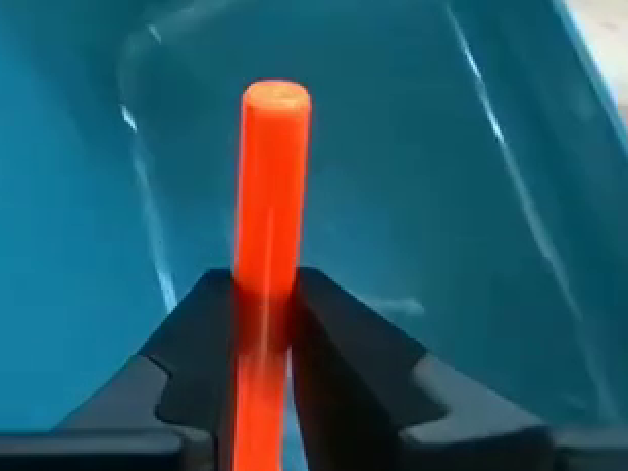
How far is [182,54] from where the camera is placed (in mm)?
299

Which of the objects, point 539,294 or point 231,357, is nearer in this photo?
point 231,357

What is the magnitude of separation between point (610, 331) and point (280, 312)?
0.17m

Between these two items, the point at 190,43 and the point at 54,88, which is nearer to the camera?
the point at 54,88

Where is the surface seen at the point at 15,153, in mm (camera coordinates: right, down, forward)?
(-107, -29, 224)

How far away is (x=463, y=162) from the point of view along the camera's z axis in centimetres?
26.3

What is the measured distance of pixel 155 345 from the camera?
0.248 ft

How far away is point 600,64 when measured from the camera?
0.26 metres

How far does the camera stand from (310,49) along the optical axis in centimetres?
28.4

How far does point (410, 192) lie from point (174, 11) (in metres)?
0.14

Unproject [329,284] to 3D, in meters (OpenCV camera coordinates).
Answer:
(0.002, 0.007, 0.102)

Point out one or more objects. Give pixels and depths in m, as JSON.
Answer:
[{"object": "red-orange pen", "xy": [268, 233], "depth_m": 0.098}]

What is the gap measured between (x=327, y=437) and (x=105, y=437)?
50 mm

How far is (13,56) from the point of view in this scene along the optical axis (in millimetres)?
237

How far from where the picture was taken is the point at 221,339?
0.259ft

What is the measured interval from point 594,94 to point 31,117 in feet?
0.62

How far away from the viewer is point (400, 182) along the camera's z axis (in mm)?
269
